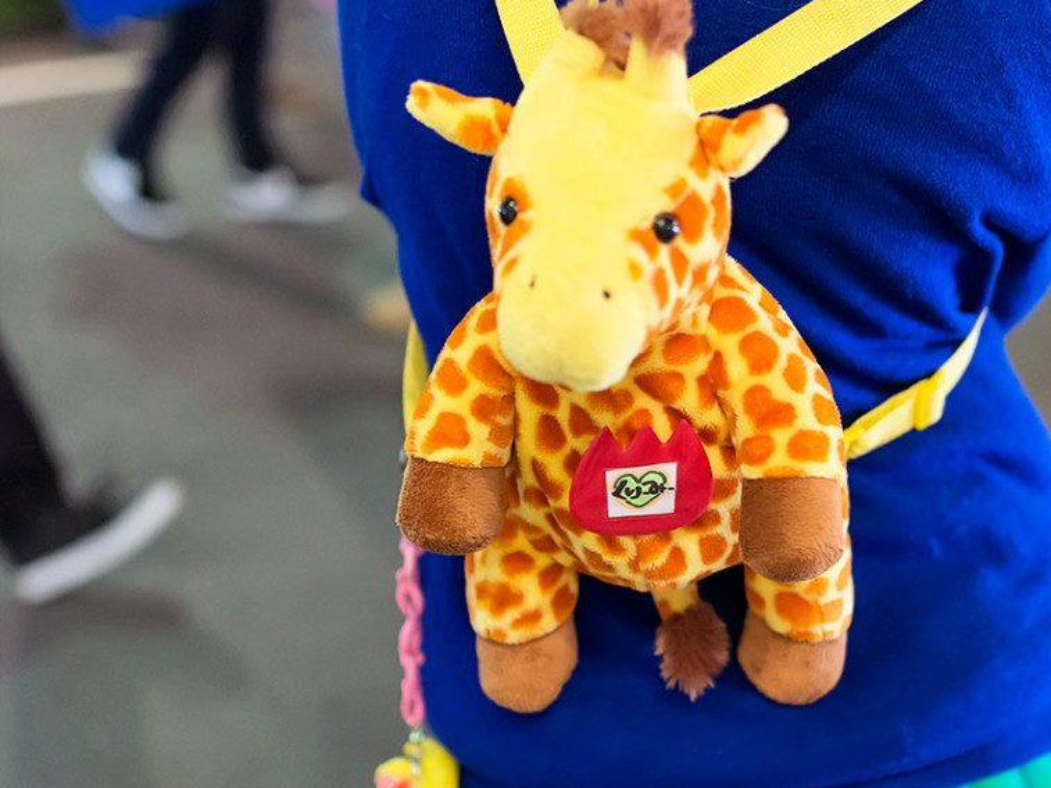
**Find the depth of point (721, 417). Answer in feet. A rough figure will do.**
~4 feet

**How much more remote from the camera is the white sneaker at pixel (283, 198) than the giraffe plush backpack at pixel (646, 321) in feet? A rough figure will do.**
~9 feet

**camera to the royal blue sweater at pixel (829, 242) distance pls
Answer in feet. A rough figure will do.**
~4 feet

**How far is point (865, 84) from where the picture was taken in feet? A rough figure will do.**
~4 feet

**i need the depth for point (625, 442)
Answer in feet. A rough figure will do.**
~4 feet

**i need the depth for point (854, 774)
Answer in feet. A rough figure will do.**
~4 feet

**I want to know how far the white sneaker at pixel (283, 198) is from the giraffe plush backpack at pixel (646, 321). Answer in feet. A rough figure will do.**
~10 feet

